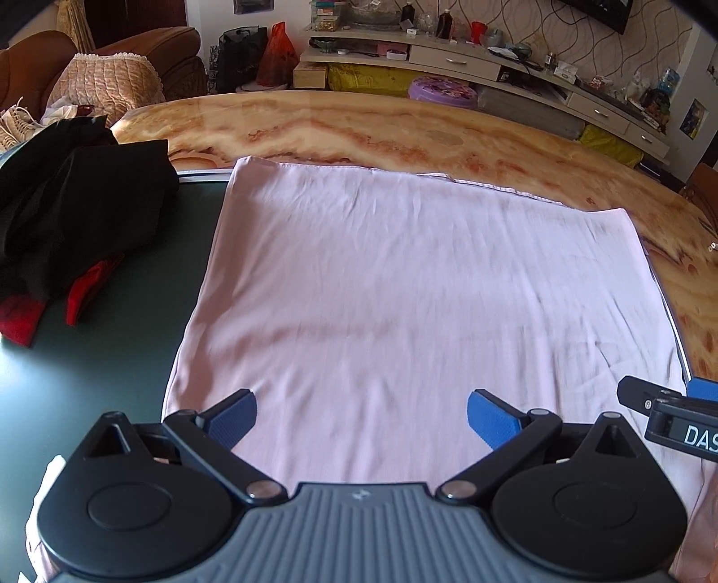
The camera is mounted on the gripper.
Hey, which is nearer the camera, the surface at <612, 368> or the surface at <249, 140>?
The surface at <612, 368>.
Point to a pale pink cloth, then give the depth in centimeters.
<404, 292>, 25.0 cm
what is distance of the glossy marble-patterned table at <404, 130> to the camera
41.6 cm.
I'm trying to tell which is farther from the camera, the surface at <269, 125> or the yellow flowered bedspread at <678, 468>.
Not in frame.
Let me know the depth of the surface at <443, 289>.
25.4 cm.
